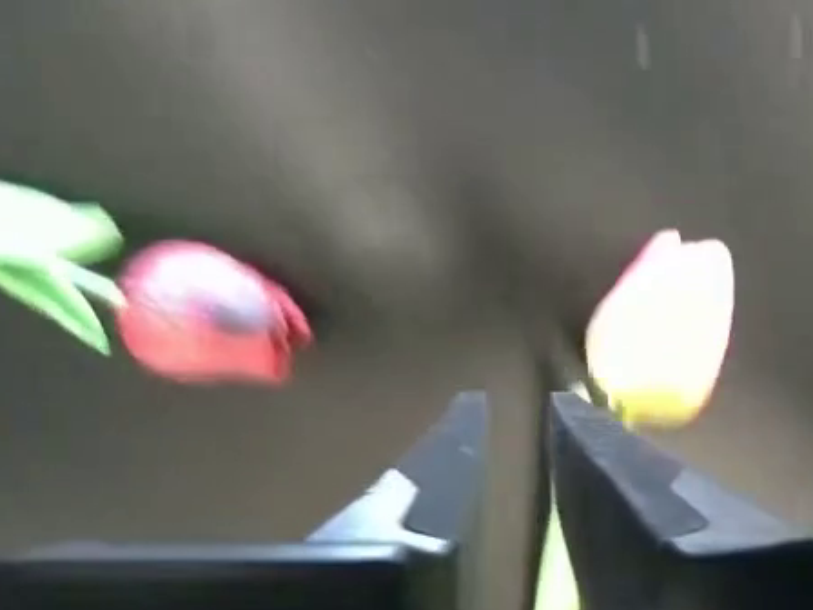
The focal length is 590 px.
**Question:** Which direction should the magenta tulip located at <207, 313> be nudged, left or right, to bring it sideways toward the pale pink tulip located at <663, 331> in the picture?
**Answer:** right

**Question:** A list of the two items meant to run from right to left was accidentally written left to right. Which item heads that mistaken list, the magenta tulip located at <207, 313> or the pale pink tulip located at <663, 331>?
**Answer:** the magenta tulip

